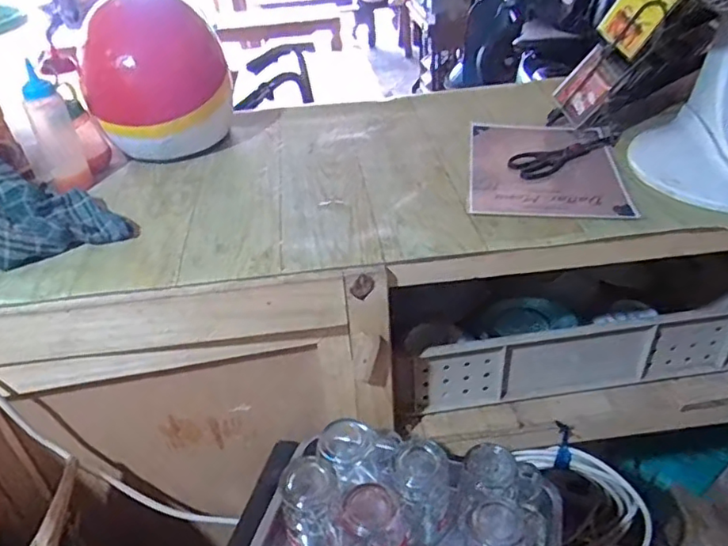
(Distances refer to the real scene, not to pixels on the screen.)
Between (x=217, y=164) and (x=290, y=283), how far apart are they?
36.0 cm

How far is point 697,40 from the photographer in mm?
914

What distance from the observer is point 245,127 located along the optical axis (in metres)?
1.076

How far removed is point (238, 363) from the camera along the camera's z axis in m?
0.783

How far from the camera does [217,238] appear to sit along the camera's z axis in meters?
0.760

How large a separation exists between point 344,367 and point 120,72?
0.587m

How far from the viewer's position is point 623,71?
869 mm

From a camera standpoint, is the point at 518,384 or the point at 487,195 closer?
the point at 487,195

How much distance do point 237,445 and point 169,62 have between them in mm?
616

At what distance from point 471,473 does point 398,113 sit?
0.686 m

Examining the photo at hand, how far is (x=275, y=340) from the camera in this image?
2.465ft

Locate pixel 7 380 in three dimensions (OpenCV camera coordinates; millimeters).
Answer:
(-453, 136, 728)

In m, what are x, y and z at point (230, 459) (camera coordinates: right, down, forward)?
(-0.213, 0.296, 0.914)

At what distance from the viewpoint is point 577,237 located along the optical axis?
0.732 meters

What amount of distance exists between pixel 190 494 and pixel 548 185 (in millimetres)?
728

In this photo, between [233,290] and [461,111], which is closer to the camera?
[233,290]

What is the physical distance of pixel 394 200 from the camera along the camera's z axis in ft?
2.716

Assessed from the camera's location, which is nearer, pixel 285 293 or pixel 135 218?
pixel 285 293

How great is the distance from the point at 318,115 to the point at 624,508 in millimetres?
893

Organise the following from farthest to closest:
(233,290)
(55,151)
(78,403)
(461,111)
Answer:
(461,111) → (55,151) → (78,403) → (233,290)

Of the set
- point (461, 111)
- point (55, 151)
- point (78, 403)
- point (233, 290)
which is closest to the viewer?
point (233, 290)

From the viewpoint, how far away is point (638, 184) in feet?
2.667

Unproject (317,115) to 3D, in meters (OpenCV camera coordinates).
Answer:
(-0.089, -0.298, 1.109)
